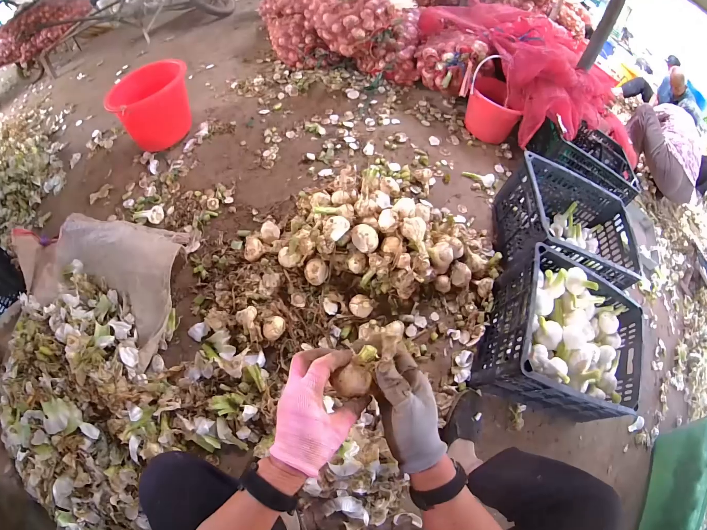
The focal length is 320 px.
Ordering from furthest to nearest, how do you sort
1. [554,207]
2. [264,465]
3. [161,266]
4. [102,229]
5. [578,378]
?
[554,207], [102,229], [161,266], [578,378], [264,465]

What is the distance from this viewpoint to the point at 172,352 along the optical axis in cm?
66.6

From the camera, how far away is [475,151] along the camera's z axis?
42.75 inches

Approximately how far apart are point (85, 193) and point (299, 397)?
116.3cm

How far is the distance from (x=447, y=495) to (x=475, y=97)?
1161mm

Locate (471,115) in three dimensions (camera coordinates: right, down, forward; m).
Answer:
(0.463, -0.576, 1.077)

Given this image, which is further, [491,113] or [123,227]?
[491,113]

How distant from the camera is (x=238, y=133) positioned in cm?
101.6

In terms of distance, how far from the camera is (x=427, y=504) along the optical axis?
27.1 centimetres

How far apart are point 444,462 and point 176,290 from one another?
728 millimetres

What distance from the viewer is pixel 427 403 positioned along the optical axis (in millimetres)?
308

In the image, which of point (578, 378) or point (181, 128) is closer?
point (578, 378)

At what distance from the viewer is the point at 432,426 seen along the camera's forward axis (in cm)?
29.4

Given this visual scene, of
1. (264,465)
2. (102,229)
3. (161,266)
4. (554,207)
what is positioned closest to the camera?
(264,465)

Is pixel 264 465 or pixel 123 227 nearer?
pixel 264 465

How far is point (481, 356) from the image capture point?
0.710 meters

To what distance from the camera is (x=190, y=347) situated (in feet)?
2.245

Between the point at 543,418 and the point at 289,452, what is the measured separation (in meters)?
0.753

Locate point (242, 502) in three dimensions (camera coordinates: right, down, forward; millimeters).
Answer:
(-103, 232, 234)

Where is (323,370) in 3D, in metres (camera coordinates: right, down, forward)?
(-0.029, 0.104, 0.304)

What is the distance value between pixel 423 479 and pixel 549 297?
48.1cm

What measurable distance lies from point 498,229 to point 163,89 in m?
1.111

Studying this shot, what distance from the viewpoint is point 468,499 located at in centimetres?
26.9
